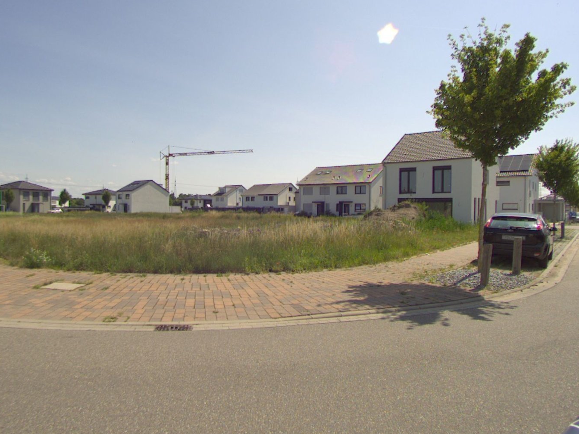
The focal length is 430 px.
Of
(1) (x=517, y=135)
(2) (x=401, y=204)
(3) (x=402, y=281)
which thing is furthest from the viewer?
(2) (x=401, y=204)

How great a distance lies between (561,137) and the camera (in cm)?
2726

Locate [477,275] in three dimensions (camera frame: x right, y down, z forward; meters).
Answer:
(4.09, 1.23, 9.99)

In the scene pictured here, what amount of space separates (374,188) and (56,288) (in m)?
66.3

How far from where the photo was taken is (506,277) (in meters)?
9.91

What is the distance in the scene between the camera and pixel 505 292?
8.86m

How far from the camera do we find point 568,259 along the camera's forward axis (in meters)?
15.1

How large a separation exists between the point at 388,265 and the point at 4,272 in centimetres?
951

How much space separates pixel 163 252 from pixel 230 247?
1.88m

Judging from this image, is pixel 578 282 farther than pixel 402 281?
Yes

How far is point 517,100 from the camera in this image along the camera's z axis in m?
9.66

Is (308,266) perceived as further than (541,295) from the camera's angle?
Yes

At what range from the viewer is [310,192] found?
77676mm

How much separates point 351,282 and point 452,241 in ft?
38.5

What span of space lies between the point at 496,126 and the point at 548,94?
4.41 ft

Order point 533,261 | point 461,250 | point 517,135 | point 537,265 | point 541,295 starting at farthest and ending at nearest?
point 461,250 > point 533,261 > point 537,265 > point 517,135 > point 541,295

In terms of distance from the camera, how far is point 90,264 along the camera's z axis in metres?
9.86

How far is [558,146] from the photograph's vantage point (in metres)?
27.1

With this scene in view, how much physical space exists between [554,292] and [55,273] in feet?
34.1

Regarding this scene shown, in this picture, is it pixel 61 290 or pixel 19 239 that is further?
pixel 19 239

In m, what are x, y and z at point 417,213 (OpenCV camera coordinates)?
(9.41, -0.28, 33.17)

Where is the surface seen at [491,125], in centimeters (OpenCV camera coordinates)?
(440, -194, 996)

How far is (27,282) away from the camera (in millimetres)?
8246
